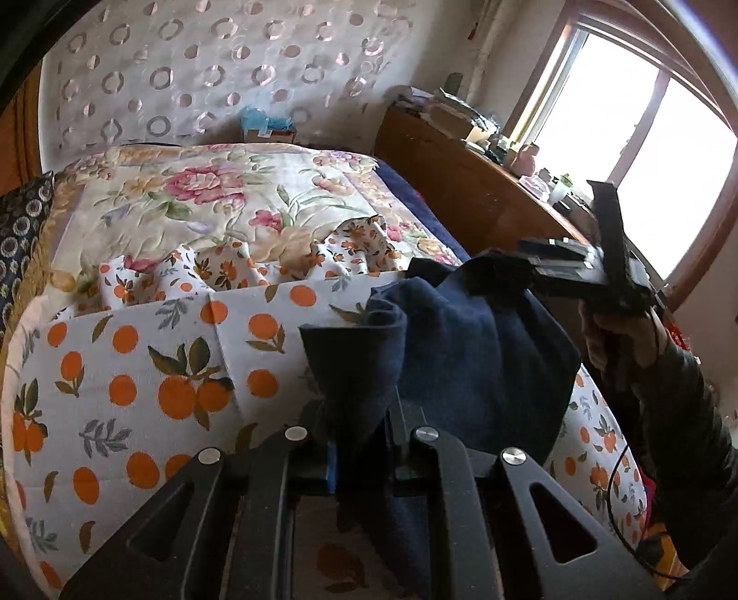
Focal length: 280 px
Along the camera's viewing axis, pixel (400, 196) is 1048 millimeters out.
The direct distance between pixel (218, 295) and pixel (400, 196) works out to 1009 millimeters.
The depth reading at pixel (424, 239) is 874 millimeters.
